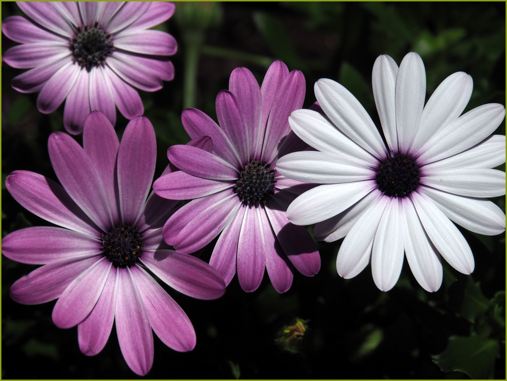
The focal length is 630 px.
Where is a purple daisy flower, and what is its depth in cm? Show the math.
Pixel: (243, 182)
Edges: (243, 288), (245, 69)
Size in pixels = sqrt((245 - 243)^2 + (288 - 69)^2) = 219 px
True size: about 5.8 cm
Distance from the camera = focal length * true size / size in pixels = 630 * 5.8 / 219 = 16.7 cm
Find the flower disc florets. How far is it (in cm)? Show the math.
Pixel: (255, 183)
Edges: (245, 204), (265, 161)
Size in pixels = sqrt((265 - 245)^2 + (204 - 161)^2) = 47 px
True size: about 1.3 cm
Distance from the camera = focal length * true size / size in pixels = 630 * 1.3 / 47 = 17.4 cm
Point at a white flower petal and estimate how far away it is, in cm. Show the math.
Pixel: (409, 98)
Edges: (404, 152), (412, 52)
Size in pixels = sqrt((412 - 404)^2 + (152 - 52)^2) = 100 px
True size: about 2.6 cm
Distance from the camera = focal length * true size / size in pixels = 630 * 2.6 / 100 = 16.4 cm
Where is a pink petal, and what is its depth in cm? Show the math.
Pixel: (103, 153)
Edges: (94, 112), (117, 220)
Size in pixels = sqrt((117 - 94)^2 + (220 - 112)^2) = 110 px
True size: about 2.8 cm
Distance from the camera = focal length * true size / size in pixels = 630 * 2.8 / 110 = 16.0 cm
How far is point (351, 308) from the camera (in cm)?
20.8
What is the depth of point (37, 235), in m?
0.16
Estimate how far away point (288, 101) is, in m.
0.17
